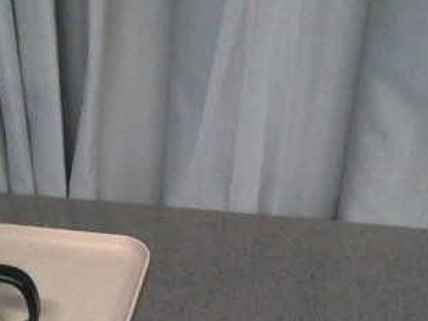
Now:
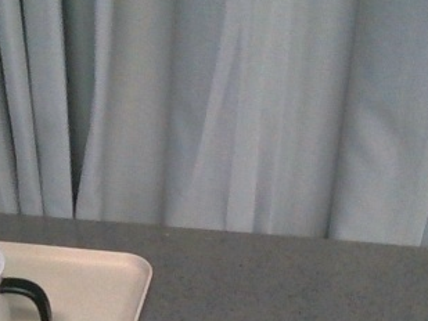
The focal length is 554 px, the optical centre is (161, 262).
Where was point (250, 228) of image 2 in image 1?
[254, 209]
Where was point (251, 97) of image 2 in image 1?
[257, 68]
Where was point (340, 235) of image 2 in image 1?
[350, 217]
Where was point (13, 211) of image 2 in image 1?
[3, 189]
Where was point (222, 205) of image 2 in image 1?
[225, 185]
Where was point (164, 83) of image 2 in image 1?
[163, 52]
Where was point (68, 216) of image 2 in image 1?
[61, 195]
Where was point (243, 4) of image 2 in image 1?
out of view
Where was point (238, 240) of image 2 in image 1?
[242, 221]
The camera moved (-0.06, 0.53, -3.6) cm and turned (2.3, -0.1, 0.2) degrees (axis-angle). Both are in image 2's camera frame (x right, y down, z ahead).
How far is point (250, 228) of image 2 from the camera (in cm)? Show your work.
In image 1: (254, 209)
Lens distortion: small
Without the rotation = (254, 209) rotated by (-2.3, 0.1, -0.2) degrees = (255, 231)
Shift in x = 255 − 250 = 5 px, too small to triangulate
Depth by eye ≈ 64.8 cm
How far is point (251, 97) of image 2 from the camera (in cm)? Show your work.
In image 1: (257, 68)
Lens distortion: small
Without the rotation = (257, 68) rotated by (-2.3, 0.1, -0.2) degrees = (256, 92)
Shift in x = 256 − 251 = 5 px, too small to triangulate
Depth by eye ≈ 54.4 cm
